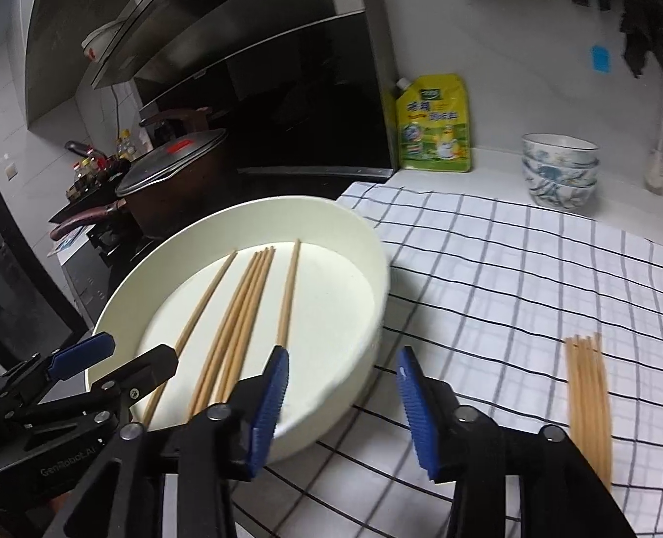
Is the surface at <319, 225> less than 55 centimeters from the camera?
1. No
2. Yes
2. Yes
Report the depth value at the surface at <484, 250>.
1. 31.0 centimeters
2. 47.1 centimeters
1. 31.0 centimeters
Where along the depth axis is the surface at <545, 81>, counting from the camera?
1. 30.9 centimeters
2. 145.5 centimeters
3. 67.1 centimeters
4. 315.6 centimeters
1. 30.9 centimeters
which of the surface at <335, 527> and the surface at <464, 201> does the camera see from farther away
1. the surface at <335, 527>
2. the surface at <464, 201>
2. the surface at <464, 201>
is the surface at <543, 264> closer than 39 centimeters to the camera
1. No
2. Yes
2. Yes
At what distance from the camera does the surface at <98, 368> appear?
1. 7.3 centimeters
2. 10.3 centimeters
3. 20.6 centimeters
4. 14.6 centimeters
3. 20.6 centimeters
